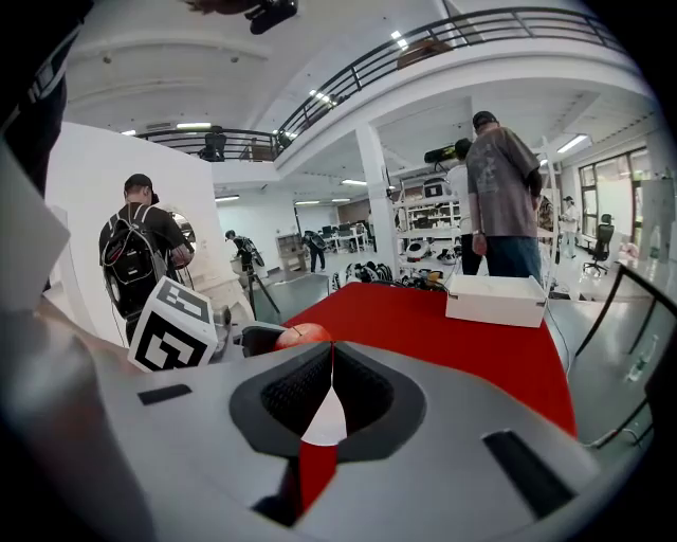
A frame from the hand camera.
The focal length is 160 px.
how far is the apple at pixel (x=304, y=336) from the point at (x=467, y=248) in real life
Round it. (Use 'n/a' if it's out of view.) 5 ft.
